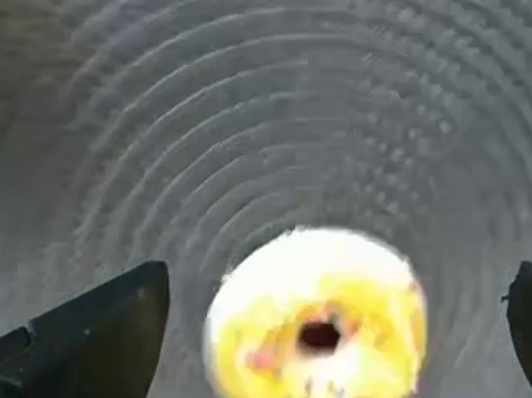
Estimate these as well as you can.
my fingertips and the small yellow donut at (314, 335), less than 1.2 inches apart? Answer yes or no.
yes
